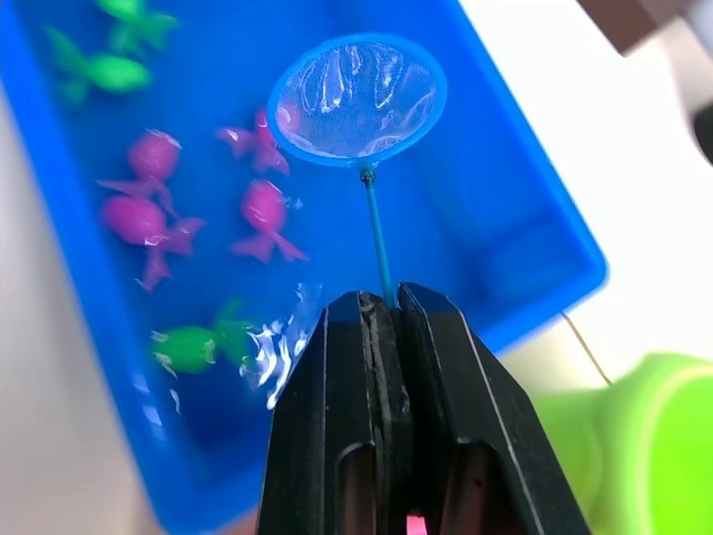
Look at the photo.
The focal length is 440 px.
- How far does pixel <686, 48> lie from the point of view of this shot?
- About 39.2 centimetres.
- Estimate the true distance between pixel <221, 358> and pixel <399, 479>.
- Estimated: 13.4 centimetres.
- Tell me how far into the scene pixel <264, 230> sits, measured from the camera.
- Its depth is about 20.2 centimetres.
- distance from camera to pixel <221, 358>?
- Roughly 17.9 centimetres from the viewpoint.
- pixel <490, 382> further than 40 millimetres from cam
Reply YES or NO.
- YES
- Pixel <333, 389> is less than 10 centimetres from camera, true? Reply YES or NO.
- YES
